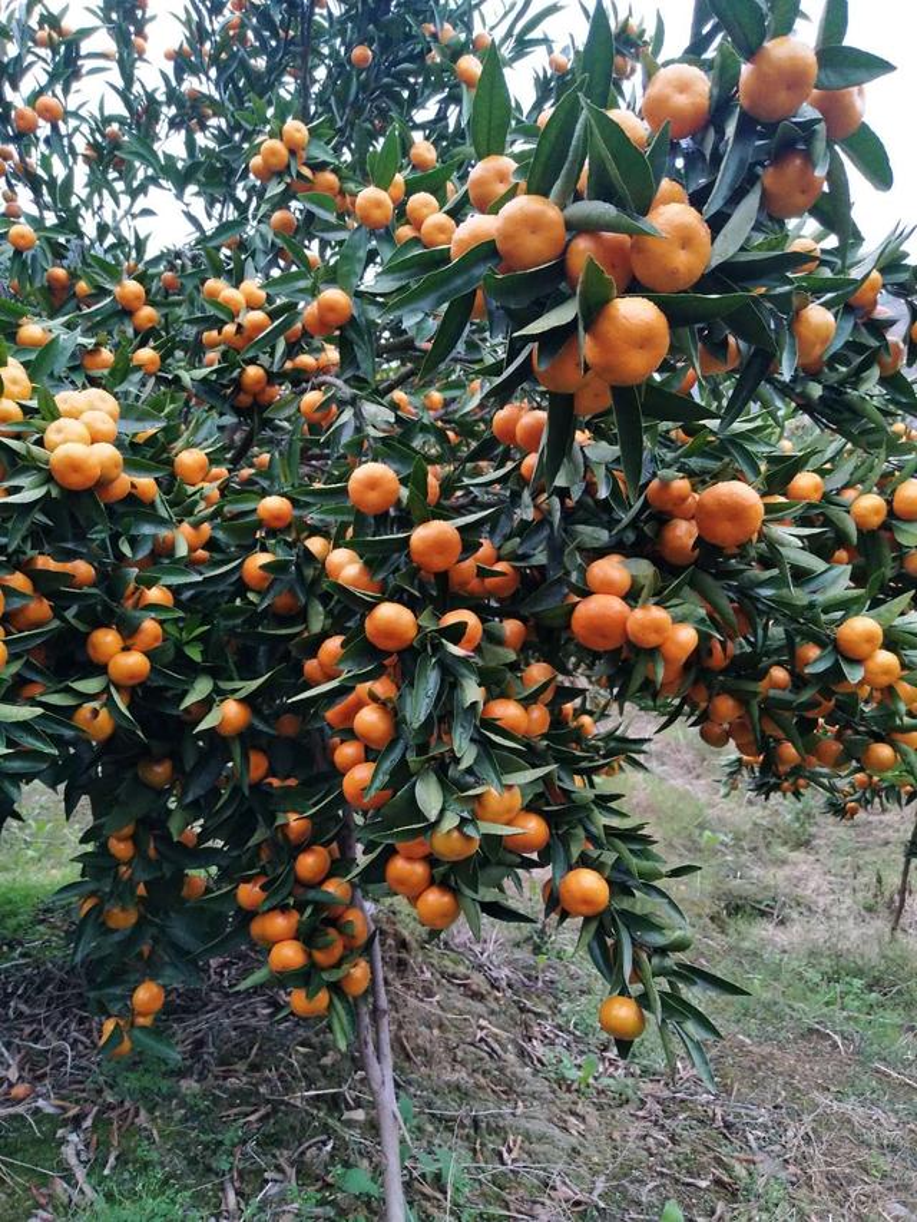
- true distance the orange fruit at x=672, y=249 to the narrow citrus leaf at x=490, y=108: 0.212 meters
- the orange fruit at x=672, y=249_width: 0.053 meters
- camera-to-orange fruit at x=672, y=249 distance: 0.633 meters
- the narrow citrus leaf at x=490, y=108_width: 0.028 meters
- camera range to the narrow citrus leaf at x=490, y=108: 0.752 meters
